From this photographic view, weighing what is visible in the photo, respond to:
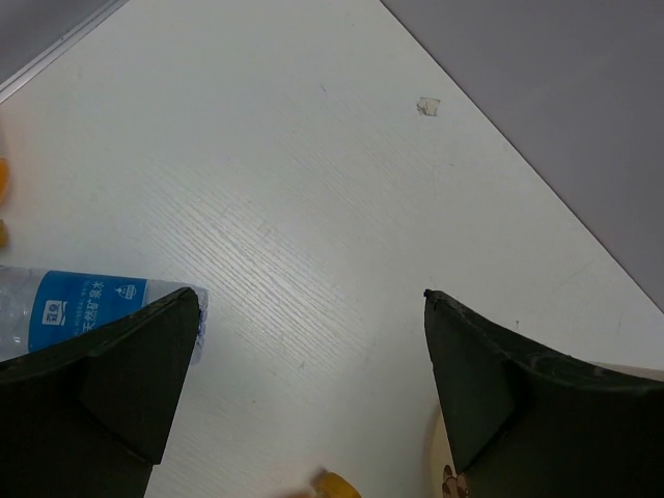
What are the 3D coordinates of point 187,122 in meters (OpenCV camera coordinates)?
(-0.120, -0.114, 0.356)

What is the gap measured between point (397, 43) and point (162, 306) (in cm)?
42.5

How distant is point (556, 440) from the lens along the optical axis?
64 millimetres

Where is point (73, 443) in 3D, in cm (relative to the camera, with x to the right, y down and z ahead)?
(-4.8, 3.6, 7.6)

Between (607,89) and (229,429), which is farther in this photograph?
(607,89)

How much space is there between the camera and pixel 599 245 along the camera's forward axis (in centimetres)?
52.3

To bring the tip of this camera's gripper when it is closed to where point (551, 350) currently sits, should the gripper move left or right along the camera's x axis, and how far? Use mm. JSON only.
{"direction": "right", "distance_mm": 55}

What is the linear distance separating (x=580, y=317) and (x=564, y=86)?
278 millimetres

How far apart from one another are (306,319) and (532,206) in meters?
0.313

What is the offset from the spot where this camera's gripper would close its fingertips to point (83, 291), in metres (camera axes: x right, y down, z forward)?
(-0.154, 0.008, 0.118)

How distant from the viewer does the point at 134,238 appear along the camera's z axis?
33.2cm

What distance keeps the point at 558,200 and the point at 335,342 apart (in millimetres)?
341

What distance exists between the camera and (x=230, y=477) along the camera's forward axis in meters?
0.341

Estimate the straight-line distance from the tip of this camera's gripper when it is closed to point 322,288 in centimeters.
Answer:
23.7

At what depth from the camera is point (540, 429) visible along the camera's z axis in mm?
69

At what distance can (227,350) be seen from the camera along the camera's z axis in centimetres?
35.0

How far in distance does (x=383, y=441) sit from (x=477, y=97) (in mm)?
386

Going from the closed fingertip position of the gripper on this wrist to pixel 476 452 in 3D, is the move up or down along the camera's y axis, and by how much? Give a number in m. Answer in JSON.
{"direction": "down", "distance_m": 0.032}

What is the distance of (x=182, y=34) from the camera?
36.2cm

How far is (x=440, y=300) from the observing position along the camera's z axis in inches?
5.18

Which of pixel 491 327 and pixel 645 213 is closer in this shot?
pixel 491 327

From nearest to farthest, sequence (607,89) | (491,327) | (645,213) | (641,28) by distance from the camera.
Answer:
1. (491,327)
2. (641,28)
3. (607,89)
4. (645,213)

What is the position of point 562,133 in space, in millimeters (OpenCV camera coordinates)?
(257, -129, 434)

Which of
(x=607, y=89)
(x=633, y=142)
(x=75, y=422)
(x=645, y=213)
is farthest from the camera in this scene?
(x=645, y=213)

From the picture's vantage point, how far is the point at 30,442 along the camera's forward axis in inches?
2.59
